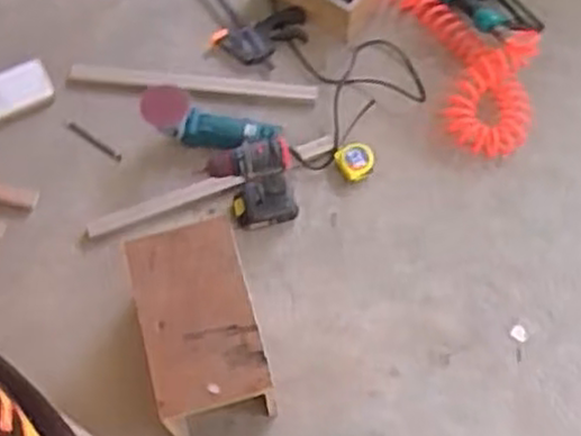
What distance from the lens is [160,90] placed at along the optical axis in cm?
177.3

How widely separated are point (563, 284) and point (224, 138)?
75.5cm

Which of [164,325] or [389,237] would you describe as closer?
[164,325]

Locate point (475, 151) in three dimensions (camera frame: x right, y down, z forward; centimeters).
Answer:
(39.1, -14.1, 170.1)

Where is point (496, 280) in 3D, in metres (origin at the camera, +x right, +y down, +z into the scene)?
(0.397, 0.120, 1.558)

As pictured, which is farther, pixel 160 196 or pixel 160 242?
pixel 160 196

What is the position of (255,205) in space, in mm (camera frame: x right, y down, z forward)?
(-69, -26, 1602)

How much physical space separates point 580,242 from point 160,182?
0.876m

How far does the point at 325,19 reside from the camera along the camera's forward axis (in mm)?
1849

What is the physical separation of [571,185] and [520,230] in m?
0.171

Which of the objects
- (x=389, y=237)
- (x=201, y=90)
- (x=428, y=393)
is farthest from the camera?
(x=201, y=90)

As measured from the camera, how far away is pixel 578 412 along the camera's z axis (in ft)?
4.823

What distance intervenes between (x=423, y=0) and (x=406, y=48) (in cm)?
11.5

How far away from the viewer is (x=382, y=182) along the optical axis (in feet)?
5.594

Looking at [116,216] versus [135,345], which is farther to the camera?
[116,216]

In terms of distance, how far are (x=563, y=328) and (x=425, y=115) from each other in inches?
21.10

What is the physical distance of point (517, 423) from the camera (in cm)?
146.9

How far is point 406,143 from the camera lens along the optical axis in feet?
5.717

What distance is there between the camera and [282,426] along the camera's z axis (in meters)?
1.513

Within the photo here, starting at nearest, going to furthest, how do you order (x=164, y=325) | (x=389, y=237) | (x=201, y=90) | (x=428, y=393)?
(x=164, y=325)
(x=428, y=393)
(x=389, y=237)
(x=201, y=90)

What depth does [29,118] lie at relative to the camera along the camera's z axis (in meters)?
1.872

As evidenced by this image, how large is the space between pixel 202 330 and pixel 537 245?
0.691m

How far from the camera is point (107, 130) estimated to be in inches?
70.85
